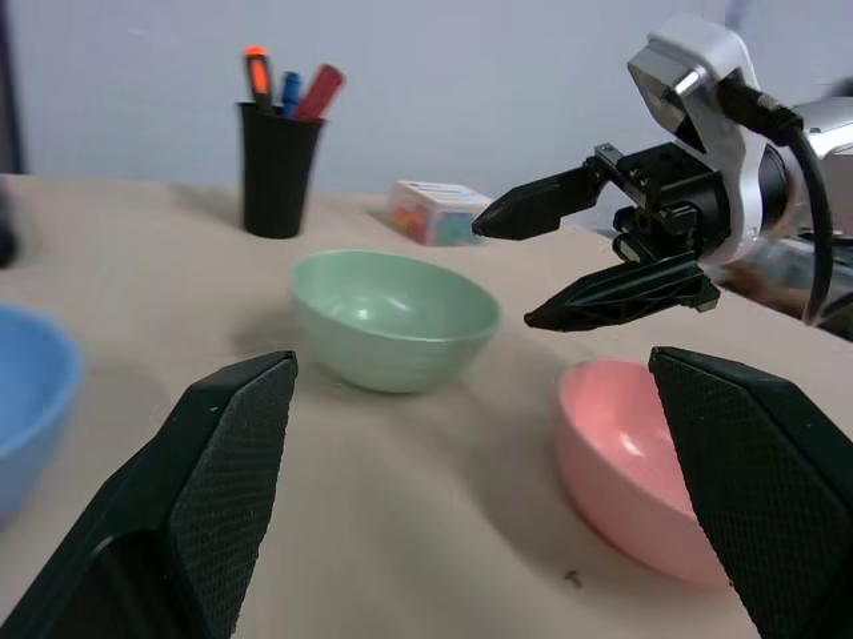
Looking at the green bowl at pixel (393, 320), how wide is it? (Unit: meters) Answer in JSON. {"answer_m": 0.107}
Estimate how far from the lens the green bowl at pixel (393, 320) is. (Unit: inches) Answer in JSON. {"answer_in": 14.7}
